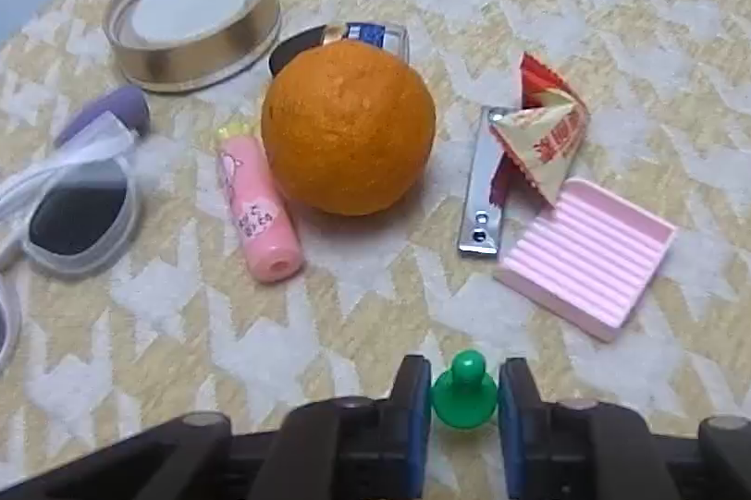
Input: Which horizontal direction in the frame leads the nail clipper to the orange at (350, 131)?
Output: Left
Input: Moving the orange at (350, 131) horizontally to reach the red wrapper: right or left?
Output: Right
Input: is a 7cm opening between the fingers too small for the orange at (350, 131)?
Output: No
